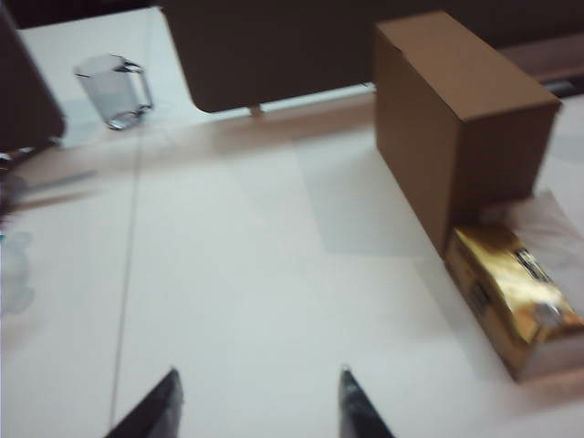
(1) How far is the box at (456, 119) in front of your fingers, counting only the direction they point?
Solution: about 0.287 meters
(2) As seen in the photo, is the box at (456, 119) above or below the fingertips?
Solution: above
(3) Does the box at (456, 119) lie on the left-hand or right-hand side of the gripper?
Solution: right
